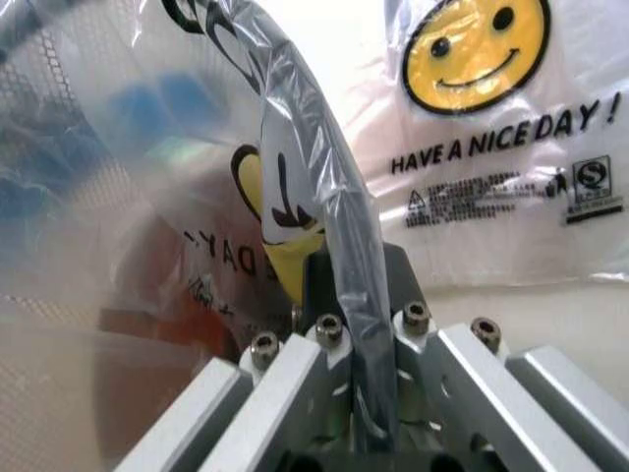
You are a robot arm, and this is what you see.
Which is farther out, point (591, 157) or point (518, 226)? point (518, 226)
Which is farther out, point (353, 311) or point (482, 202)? point (482, 202)
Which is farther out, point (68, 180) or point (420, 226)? point (420, 226)
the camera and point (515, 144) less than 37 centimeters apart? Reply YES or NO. YES
